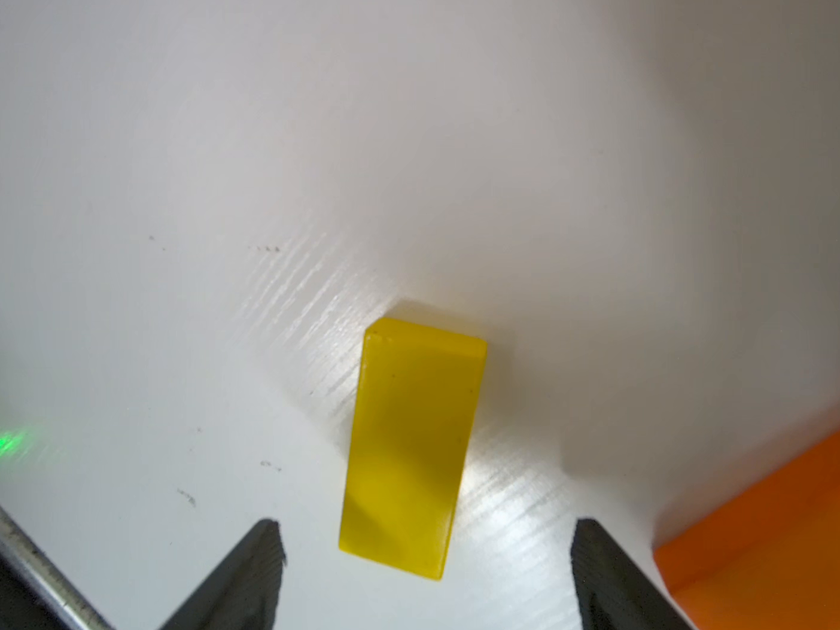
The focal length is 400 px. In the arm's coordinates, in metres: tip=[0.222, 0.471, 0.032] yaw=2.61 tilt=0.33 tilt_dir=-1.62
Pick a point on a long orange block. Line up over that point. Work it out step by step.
Long orange block: pixel (835, 526)
Going straight down, the gripper lands at: (423, 532)
Offset right in the image ≈ 0.090 m
Offset up in the image ≈ 0.010 m
Image right, in the arm's axes = (cos(yaw), sin(yaw)) = (cos(2.61), sin(2.61)) = (-0.862, 0.507)
Image up, in the arm's axes = (-sin(yaw), cos(yaw)) = (-0.507, -0.862)
Move = offset right × image right + offset up × image up = 0.090 × (-0.862, 0.507) + 0.010 × (-0.507, -0.862) = (-0.083, 0.037) m
New position = tip + move = (0.222, 0.471) + (-0.083, 0.037) = (0.139, 0.508) m
Length of the move = √((-0.083)² + 0.037²) = 0.091 m
Already lined up (within 0.02 m)? 0.091 ≥ 0.02, so no
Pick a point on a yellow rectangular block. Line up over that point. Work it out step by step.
Yellow rectangular block: pixel (410, 449)
Going straight down, the gripper lands at: (423, 532)
Offset right in the image ≈ -0.003 m
Offset up in the image ≈ 0.020 m
Image right, in the arm's axes = (cos(yaw), sin(yaw)) = (cos(2.61), sin(2.61)) = (-0.862, 0.507)
Image up, in the arm's axes = (-sin(yaw), cos(yaw)) = (-0.507, -0.862)
Move = offset right × image right + offset up × image up = -0.003 × (-0.862, 0.507) + 0.020 × (-0.507, -0.862) = (-0.008, -0.019) m
New position = tip + move = (0.222, 0.471) + (-0.008, -0.019) = (0.214, 0.452) m
Length of the move = √((-0.008)² + (-0.019)²) = 0.021 m
Already lined up (within 0.02 m)? 0.021 ≥ 0.02, so no
